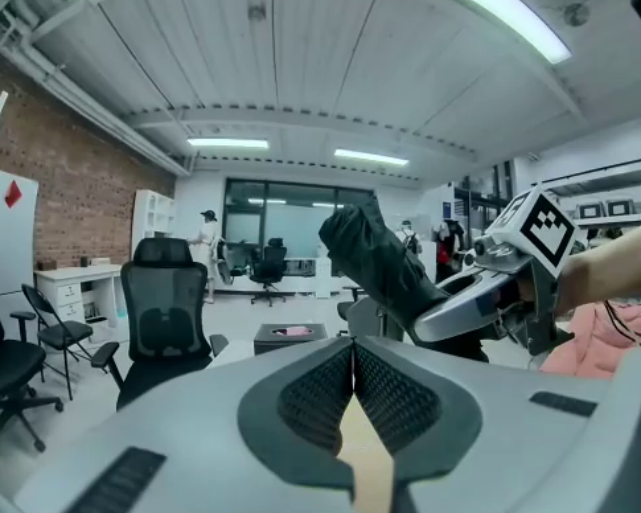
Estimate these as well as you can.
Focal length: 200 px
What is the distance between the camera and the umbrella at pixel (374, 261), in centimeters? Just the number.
17.0
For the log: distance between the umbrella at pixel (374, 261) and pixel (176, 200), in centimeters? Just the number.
525.8
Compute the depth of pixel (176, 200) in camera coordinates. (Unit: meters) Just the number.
4.041
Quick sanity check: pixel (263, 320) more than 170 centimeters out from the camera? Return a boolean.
true
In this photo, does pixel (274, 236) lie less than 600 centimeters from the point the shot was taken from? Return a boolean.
true
